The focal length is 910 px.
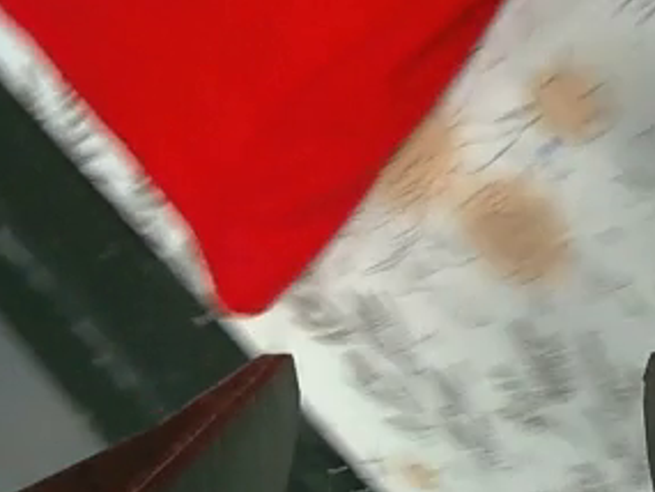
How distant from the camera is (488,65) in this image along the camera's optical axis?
207 mm

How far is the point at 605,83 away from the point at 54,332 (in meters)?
0.282

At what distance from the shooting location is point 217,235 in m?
0.284

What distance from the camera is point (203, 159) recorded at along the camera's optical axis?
0.907ft

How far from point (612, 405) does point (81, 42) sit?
0.192 metres

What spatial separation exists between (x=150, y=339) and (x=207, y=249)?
0.078 meters

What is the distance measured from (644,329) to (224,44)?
0.136m

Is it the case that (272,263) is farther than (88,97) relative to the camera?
No

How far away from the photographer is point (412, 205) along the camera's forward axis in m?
0.240

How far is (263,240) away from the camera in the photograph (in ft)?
0.886

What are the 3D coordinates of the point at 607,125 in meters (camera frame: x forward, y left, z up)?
(0.192, -0.061, 0.027)

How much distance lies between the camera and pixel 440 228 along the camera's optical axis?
0.775ft

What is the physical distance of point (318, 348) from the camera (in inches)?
11.39

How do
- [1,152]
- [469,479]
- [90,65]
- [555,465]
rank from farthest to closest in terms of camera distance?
[1,152], [90,65], [469,479], [555,465]

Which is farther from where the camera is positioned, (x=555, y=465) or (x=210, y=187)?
(x=210, y=187)

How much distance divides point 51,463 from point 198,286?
189mm

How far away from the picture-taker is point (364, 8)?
220 millimetres

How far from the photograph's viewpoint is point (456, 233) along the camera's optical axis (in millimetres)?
233

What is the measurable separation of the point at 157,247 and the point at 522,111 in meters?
0.162

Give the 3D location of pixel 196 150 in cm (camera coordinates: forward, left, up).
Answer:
(27.7, 3.8, 2.8)

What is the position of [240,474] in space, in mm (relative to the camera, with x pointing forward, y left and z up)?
(118, 11, -29)

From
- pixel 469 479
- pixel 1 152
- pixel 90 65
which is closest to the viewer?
pixel 469 479

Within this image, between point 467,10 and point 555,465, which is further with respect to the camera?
point 555,465
